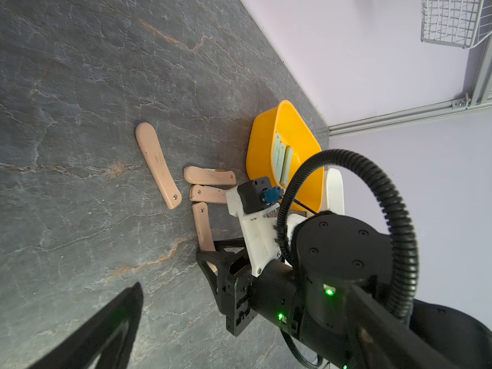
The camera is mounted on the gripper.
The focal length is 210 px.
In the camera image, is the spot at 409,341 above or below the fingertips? below
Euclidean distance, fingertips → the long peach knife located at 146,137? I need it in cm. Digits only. 19.8
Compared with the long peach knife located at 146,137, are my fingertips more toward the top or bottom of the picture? bottom
